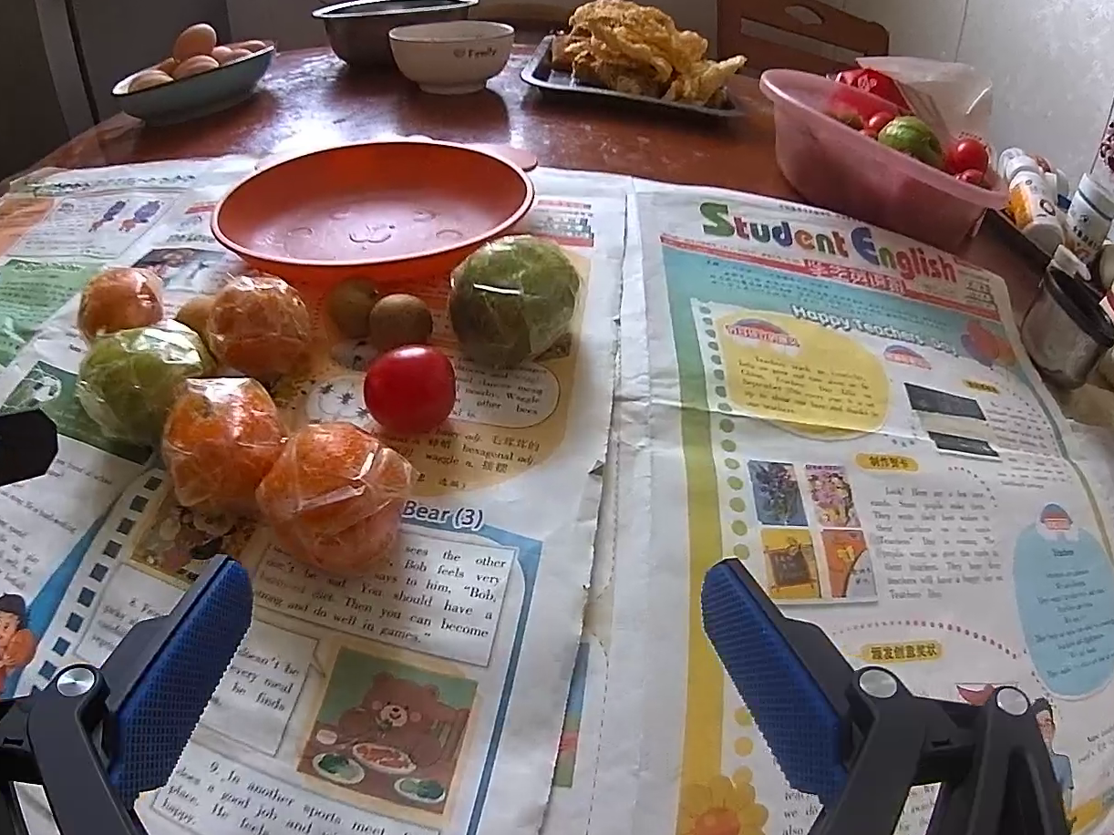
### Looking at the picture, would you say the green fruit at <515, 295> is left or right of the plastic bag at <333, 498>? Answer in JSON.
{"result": "right"}

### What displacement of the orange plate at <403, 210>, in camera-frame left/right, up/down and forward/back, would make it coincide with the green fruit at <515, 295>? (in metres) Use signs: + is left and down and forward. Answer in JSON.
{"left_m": -0.052, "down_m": 0.069, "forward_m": -0.101}

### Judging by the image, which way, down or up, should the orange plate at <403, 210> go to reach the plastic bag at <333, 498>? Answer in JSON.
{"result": "down"}

